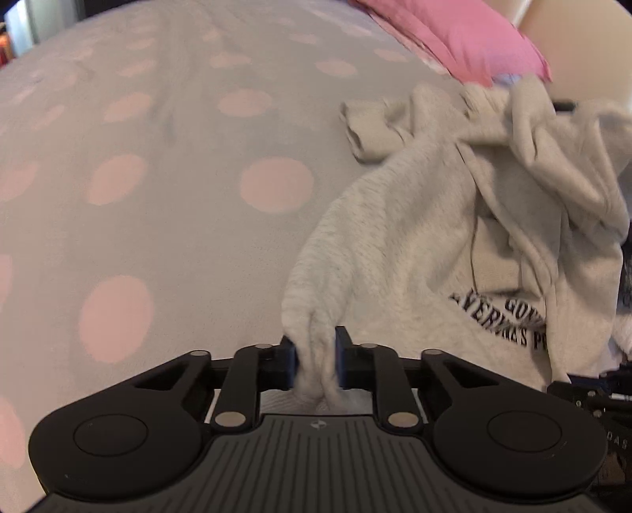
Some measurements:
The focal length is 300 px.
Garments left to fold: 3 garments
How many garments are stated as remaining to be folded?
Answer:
3 garments
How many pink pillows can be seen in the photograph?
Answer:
There is one pink pillow.
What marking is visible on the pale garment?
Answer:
The garment bears dark printed lettering.
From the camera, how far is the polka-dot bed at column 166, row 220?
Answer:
approximately 23.7 cm
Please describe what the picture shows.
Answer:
A black gripper holds a pale garment above a bed with a spotted cover, with a pink pillow in the background.
